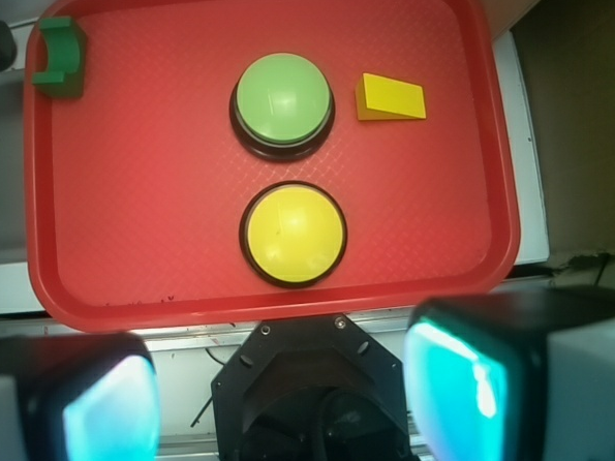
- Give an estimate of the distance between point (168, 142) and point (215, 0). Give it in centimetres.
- 13.6 centimeters
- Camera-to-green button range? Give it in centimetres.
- 25.3 centimeters
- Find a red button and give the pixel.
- I don't see a red button.
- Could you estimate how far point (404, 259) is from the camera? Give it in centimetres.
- 29.4 centimeters
